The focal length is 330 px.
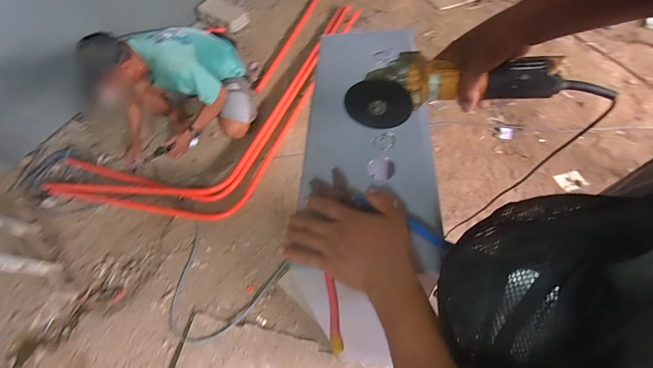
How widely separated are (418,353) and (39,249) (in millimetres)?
2082

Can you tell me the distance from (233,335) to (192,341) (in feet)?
0.53

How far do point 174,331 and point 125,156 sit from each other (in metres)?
1.17

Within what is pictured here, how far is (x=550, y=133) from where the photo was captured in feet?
6.20

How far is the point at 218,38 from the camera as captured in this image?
1.79 m

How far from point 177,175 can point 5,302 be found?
3.227ft

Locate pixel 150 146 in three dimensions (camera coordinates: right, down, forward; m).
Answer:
(-1.108, -0.238, 2.060)

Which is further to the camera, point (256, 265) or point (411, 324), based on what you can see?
point (256, 265)

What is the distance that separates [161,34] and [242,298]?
1.25 metres

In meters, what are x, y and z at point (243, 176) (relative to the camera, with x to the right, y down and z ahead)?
(-0.465, -0.041, 1.827)

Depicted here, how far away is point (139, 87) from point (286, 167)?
838 mm

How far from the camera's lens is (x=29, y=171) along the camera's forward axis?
2.06 metres

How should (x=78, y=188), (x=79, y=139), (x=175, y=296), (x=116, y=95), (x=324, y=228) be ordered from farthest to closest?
(x=79, y=139) > (x=78, y=188) > (x=116, y=95) > (x=175, y=296) > (x=324, y=228)

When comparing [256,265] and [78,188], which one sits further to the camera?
[78,188]

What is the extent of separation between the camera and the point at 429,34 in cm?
254.1

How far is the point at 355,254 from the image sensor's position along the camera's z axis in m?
0.39

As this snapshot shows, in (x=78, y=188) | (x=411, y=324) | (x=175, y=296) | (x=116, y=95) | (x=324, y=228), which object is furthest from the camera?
(x=78, y=188)

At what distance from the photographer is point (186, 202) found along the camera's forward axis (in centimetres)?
173.3

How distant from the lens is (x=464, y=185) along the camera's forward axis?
1703mm

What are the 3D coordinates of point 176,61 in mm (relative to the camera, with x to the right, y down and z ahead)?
(-682, -560, 1491)

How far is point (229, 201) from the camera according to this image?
1.77m

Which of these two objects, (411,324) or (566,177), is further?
(566,177)

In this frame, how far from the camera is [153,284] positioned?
1.52 m
